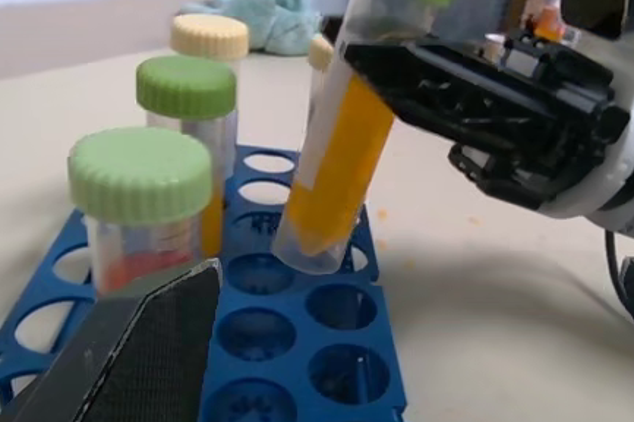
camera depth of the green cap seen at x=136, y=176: 5 inches
